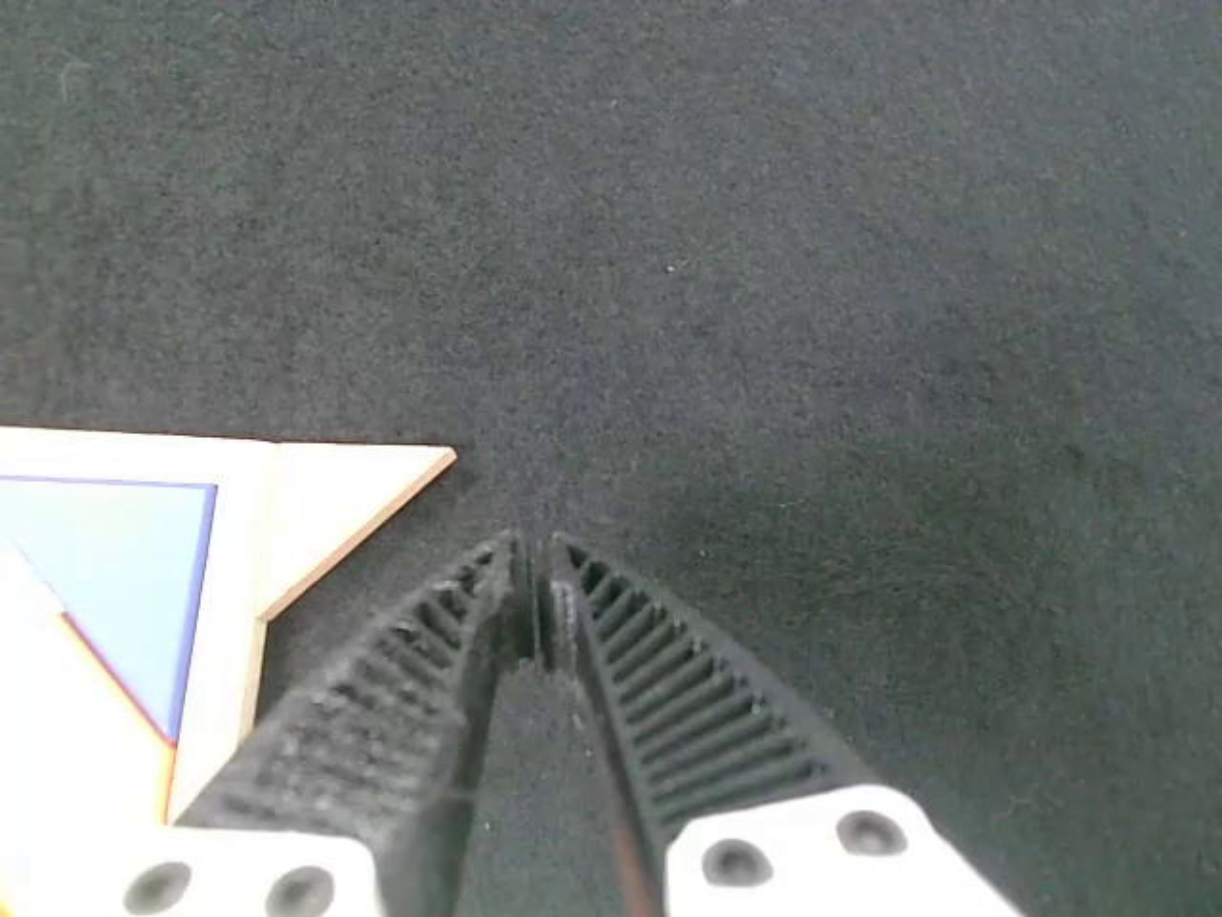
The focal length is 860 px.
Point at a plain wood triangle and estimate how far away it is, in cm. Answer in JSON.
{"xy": [333, 491], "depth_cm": 17.4}
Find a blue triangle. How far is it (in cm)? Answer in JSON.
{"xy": [117, 545], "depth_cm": 16.7}
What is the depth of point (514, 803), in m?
0.166
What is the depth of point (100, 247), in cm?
19.2
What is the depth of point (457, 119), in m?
0.209
